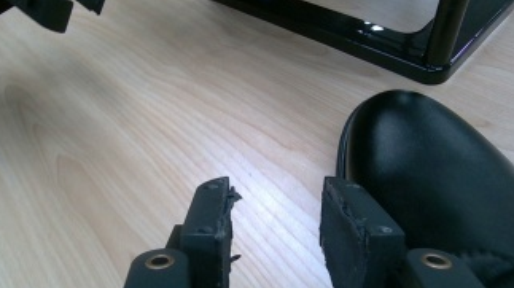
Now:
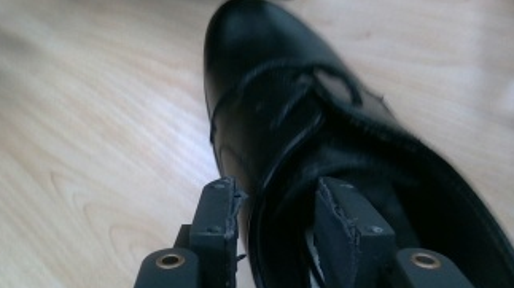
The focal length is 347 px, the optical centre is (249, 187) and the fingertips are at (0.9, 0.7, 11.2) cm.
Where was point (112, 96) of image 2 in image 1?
[210, 170]
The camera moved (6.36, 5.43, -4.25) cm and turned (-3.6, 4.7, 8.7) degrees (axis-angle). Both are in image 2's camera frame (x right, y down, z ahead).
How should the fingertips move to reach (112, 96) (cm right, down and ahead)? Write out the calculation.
In image 1: (210, 170)
Lens distortion: small
With the camera's turn undone = (210, 170) rotated by (3.6, -4.7, -8.7) degrees = (177, 156)
Shift in x = 177 - 112 = 65 px
Pixels from centre = 177 - 249 = -72 px
Depth = (focal length × move right - pixels from centre × move ahead) / shift = (347 × 6.36 - (-72) × (-4.25)) / 65 = (2206.92 - 306) / 65 = 1900.92 / 65 = 29.2 cm
Right of the camera = (x - centre x) × depth / focal length = (112 - 249) × 29.2 / 347 = -11.5 cm
Down from the camera = (y - centre y) × depth / focal length = (96 - 187) × 29.2 / 347 = -7.7 cm
From the fingertips = (right, down, depth) - fingertips = (-11.5, -7.7, 29.2) - (0.9, 0.7, 11.2) = (-12.4, -8.4, 18.0) cm
If I closed now, would that point be between the fingertips? no
